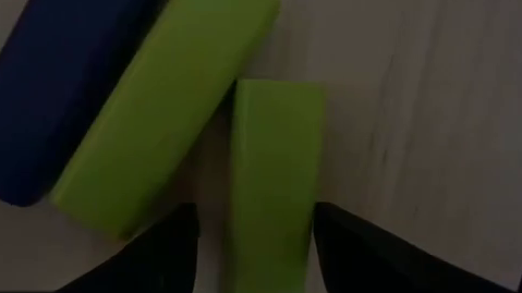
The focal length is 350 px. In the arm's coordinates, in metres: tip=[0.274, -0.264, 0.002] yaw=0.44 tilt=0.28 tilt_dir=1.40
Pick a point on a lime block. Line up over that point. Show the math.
Lime block: at (272, 198)
Going straight down, the gripper lands at: (256, 219)
Gap right in the picture: about 0.000 m
Gap up in the picture: about 0.010 m
Picture right, in the arm's axes = (cos(yaw), sin(yaw)) = (cos(0.44), sin(0.44)) = (0.905, 0.426)
Picture up, in the arm's axes = (-sin(yaw), cos(yaw)) = (-0.426, 0.905)
Move = gap right * picture right + gap up * picture up = 0.000 * (0.905, 0.426) + 0.010 * (-0.426, 0.905) = (-0.004, 0.009) m
New position = tip + move = (0.274, -0.264) + (-0.004, 0.009) = (0.270, -0.255) m
Distance to move = sqrt((-0.004)^2 + 0.009^2) = 0.010 m
Lined up before the move (within 0.02 m)? 0.010 < 0.02, so yes
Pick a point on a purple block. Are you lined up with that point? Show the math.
Purple block: at (52, 72)
Going straight down, the gripper lands at: (256, 219)
Gap right in the picture: about -0.054 m
Gap up in the picture: about 0.042 m
Picture right, in the arm's axes = (cos(yaw), sin(yaw)) = (cos(0.44), sin(0.44)) = (0.905, 0.426)
Picture up, in the arm's axes = (-sin(yaw), cos(yaw)) = (-0.426, 0.905)
Move = gap right * picture right + gap up * picture up = -0.054 * (0.905, 0.426) + 0.042 * (-0.426, 0.905) = (-0.067, 0.015) m
New position = tip + move = (0.274, -0.264) + (-0.067, 0.015) = (0.207, -0.249) m
Distance to move = sqrt((-0.067)^2 + 0.015^2) = 0.069 m
Lined up (within 0.02 m)? 0.069 >= 0.02, so no
